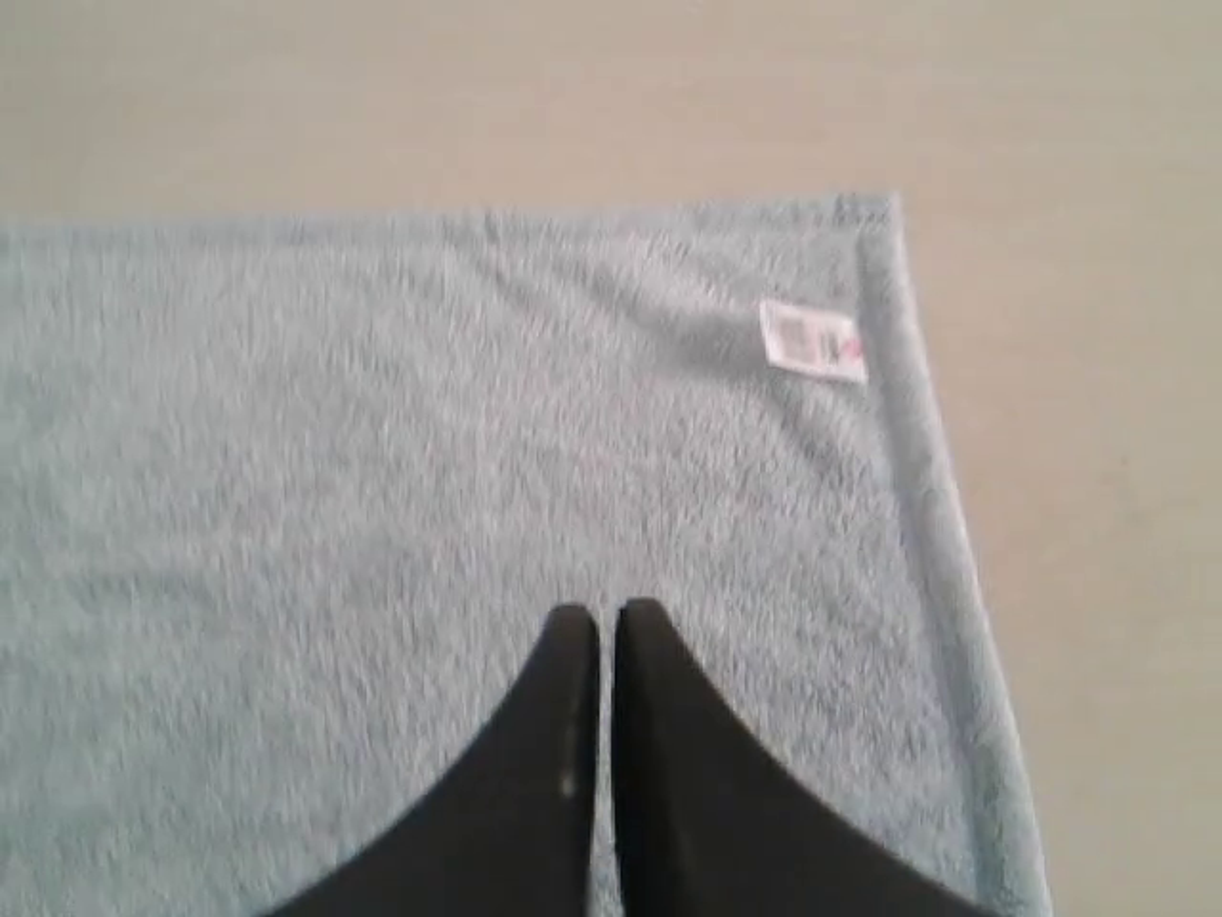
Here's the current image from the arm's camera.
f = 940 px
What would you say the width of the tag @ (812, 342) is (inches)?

1.7in

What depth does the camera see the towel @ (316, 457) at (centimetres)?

36.6cm

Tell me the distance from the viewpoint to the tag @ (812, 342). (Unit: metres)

0.382m

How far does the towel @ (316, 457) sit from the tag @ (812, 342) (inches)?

8.0in

